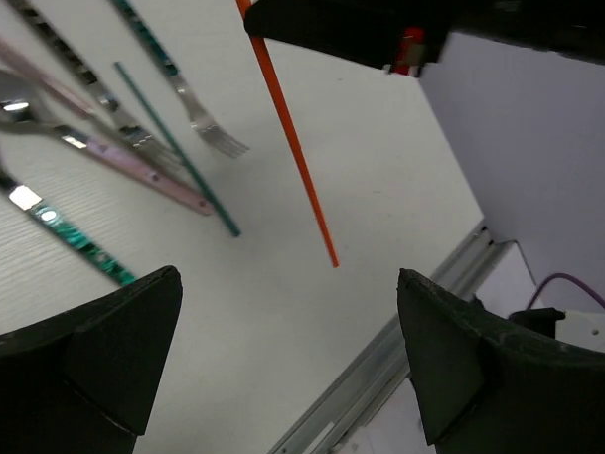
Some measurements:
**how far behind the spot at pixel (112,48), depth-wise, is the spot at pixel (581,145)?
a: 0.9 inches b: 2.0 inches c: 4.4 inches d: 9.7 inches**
d

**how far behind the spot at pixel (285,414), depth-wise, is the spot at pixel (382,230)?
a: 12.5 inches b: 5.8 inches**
b

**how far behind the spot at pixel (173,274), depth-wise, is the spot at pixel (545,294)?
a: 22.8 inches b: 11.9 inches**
a

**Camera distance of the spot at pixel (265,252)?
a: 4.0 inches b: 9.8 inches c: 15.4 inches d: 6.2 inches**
c

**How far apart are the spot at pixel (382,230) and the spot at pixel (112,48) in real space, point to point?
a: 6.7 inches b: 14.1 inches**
b

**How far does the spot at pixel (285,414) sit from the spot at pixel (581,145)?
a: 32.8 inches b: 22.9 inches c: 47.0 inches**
b

